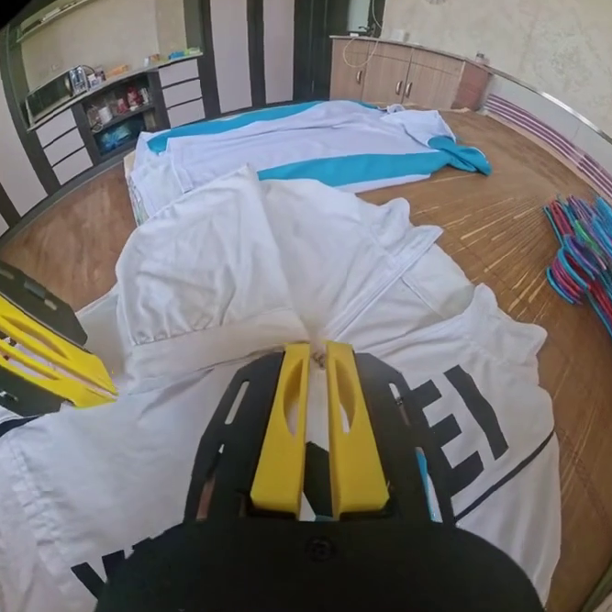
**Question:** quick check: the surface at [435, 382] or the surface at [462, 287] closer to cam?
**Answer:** the surface at [435, 382]

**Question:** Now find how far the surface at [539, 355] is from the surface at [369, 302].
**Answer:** roughly 24.1 cm

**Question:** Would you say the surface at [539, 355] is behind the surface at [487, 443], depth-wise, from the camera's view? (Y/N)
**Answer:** Y

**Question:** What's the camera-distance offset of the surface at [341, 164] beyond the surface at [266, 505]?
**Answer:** roughly 42.1 cm

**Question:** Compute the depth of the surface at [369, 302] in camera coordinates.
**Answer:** roughly 26.5 cm

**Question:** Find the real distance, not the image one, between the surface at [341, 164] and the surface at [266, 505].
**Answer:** roughly 54.0 cm

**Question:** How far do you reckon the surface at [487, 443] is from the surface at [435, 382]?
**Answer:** roughly 7.8 cm

